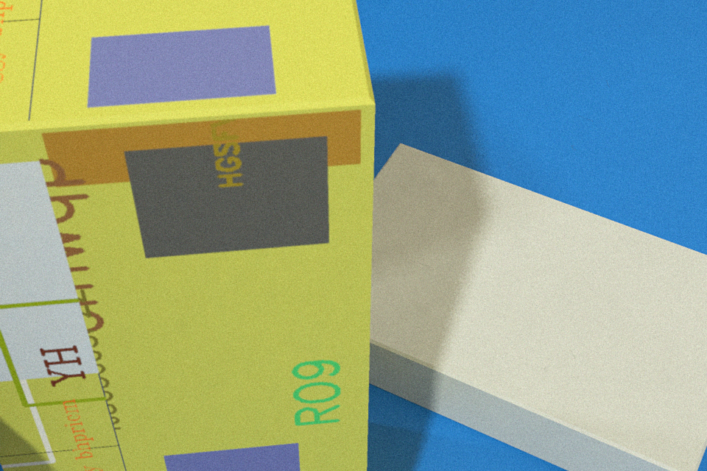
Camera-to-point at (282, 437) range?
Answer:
around 23.5 centimetres
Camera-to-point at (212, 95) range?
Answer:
around 17.0 centimetres
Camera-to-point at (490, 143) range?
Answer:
around 44.2 centimetres
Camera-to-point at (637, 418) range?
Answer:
around 33.3 centimetres
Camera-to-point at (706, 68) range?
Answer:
around 47.2 centimetres
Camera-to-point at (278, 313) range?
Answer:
around 20.4 centimetres
